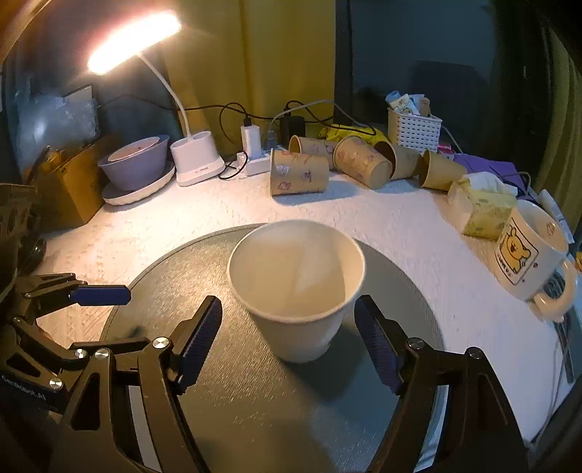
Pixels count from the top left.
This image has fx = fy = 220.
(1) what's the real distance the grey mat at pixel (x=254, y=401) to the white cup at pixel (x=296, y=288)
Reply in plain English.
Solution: Measured in 3D, the distance from the grey mat at pixel (x=254, y=401) to the white cup at pixel (x=296, y=288) is 88 millimeters.
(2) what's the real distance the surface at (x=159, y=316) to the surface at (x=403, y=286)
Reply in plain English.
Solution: Measured in 3D, the distance from the surface at (x=159, y=316) to the surface at (x=403, y=286) is 233 millimeters.
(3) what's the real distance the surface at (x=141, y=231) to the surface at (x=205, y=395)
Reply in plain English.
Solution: Measured in 3D, the distance from the surface at (x=141, y=231) to the surface at (x=205, y=395) is 256 millimeters.
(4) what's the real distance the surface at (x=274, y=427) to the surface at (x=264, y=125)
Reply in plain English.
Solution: Measured in 3D, the distance from the surface at (x=274, y=427) to the surface at (x=264, y=125) is 460 millimeters.
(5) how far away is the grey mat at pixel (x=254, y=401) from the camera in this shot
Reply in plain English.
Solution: From the viewpoint of this photo, the grey mat at pixel (x=254, y=401) is 124 millimeters away.
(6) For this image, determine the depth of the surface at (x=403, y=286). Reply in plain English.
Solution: The scene depth at the surface at (x=403, y=286) is 190 millimeters.
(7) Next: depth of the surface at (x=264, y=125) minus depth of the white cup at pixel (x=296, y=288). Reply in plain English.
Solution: The depth of the surface at (x=264, y=125) minus the depth of the white cup at pixel (x=296, y=288) comes out to 252 millimeters.
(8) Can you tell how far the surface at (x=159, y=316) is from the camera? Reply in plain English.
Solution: Looking through the camera, the surface at (x=159, y=316) is about 177 millimeters away.
